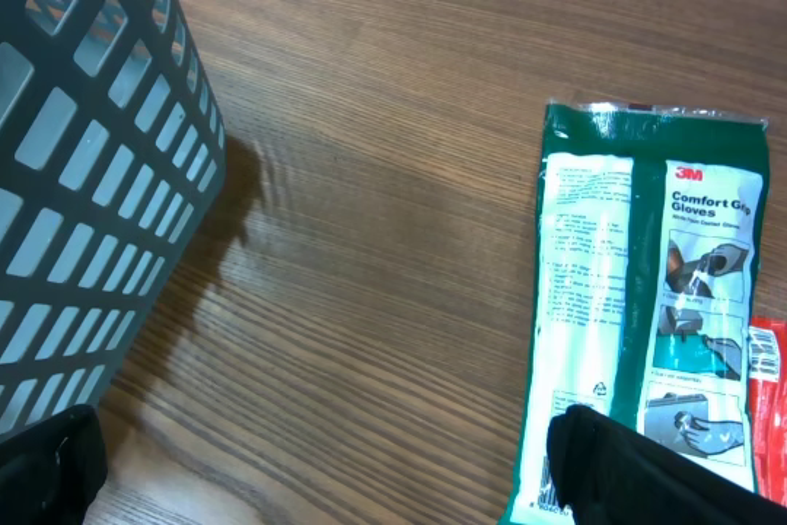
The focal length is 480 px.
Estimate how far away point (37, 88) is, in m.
0.141
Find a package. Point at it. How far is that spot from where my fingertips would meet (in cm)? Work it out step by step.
Where the fingertips would meet: at (328, 431), depth ~ 9.5 cm
Package: at (655, 181), depth ~ 30.0 cm
Ahead = object depth - fingertip depth = 30.0 - 9.5 = 20.5 cm
Right of the fingertips ~ 20.7 cm
Down from the fingertips ~ -8.6 cm
Distance = sqrt(ahead**2 + right**2 + down**2) = sqrt(20.5**2 + 20.7**2 + (-8.6)**2) = 30.4 cm
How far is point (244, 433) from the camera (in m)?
0.312
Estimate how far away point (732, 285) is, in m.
0.286
